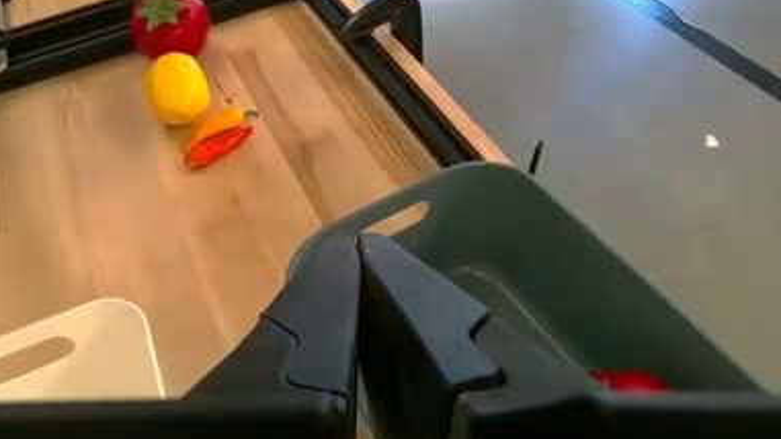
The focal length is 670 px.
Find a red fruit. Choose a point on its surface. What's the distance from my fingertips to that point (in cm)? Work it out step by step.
Where the fingertips would meet: pixel (364, 260), depth ≈ 10.9 cm
Red fruit: pixel (173, 19), depth ≈ 55.8 cm
Ahead = object depth − fingertip depth = 55.8 − 10.9 = 44.9 cm
Right of the fingertips ≈ -11.7 cm
Down from the fingertips ≈ -12.5 cm
Total distance = √(ahead² + right² + down²) = √(44.9² + (-11.7)² + (-12.5)²) = 48.1 cm
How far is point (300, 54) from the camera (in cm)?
58.9
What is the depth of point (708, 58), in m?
1.88
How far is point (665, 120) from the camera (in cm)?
172.5
